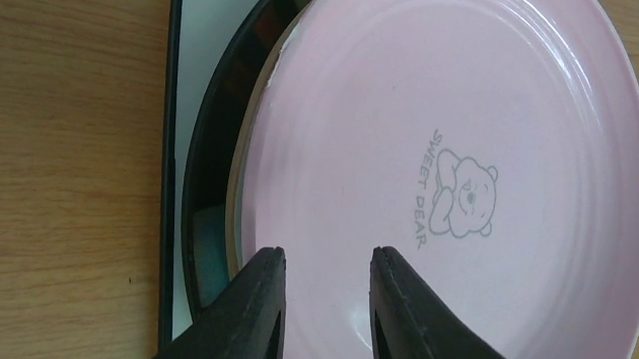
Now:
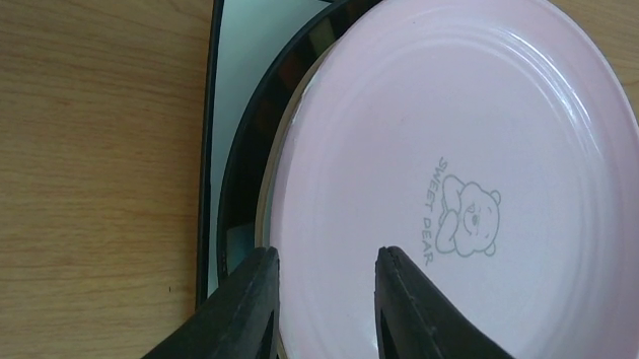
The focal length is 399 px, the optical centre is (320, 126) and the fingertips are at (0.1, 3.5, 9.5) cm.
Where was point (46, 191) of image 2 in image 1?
out of view
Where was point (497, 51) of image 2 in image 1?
[496, 12]
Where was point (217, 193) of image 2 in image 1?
[182, 171]
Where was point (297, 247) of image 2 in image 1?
[277, 232]
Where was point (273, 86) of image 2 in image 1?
[247, 44]
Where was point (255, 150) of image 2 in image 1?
[226, 120]
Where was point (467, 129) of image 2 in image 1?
[463, 99]
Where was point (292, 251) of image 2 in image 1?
[270, 236]
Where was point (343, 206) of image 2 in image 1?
[328, 184]
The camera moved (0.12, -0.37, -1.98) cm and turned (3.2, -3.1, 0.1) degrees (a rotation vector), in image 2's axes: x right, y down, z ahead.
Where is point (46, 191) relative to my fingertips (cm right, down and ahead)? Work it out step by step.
Match in image 1: out of view, so can't triangulate
Depth ≈ 14.2 cm
Right of the camera = (x - centre x) * depth / focal length = (46 - 320) * 14.2 / 399 = -9.8 cm
Down from the camera = (y - centre y) * depth / focal length = (191 - 126) * 14.2 / 399 = 2.3 cm
Offset = (right, down, depth) - fingertips = (-9.8, 2.3, 14.2) - (0.1, 3.5, 9.5) = (-9.9, -1.2, 4.7) cm
Between the fingers? no
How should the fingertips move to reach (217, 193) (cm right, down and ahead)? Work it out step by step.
Match in image 1: (182, 171)
Lens distortion: small, but the parallax is too slight for a reliable depth
Depth ≈ 14.9 cm
Right of the camera = (x - centre x) * depth / focal length = (217 - 320) * 14.9 / 399 = -3.8 cm
Down from the camera = (y - centre y) * depth / focal length = (193 - 126) * 14.9 / 399 = 2.5 cm
Offset = (right, down, depth) - fingertips = (-3.8, 2.5, 14.9) - (0.1, 3.5, 9.5) = (-3.9, -1.0, 5.4) cm
Between the fingers? no
